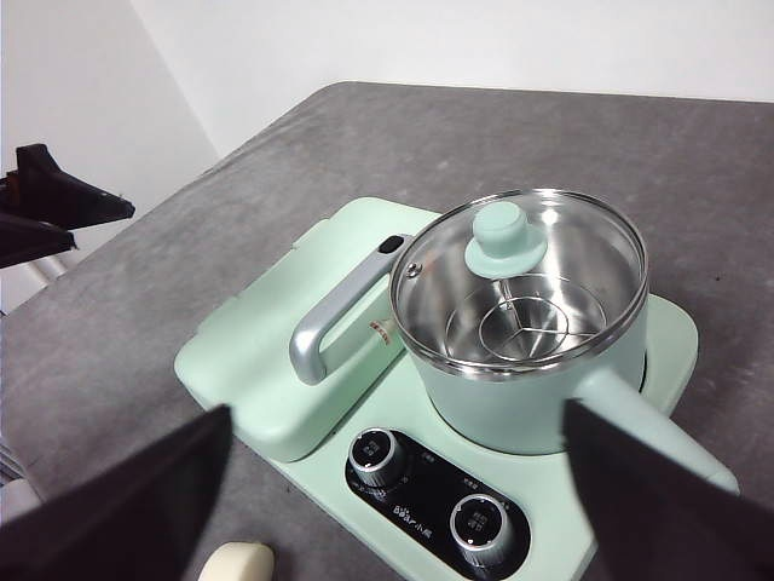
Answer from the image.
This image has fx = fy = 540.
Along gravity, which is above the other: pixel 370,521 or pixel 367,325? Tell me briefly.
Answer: It's pixel 367,325.
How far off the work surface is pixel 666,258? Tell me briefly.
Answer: It's 0.0 centimeters up.
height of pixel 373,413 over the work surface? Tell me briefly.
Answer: Its height is 5.4 centimeters.
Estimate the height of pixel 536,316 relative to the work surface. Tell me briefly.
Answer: Its height is 10.1 centimeters.
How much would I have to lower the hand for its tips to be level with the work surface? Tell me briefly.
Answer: The tips are 27.2 centimeters up.
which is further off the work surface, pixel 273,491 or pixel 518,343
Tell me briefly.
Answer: Pixel 518,343 is higher.
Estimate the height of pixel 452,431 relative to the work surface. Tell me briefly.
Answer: Its height is 5.4 centimeters.
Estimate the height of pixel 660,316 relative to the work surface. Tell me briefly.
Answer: Its height is 5.5 centimeters.
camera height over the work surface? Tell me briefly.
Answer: It's 37.3 centimeters up.
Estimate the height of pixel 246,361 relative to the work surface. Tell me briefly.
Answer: Its height is 8.8 centimeters.
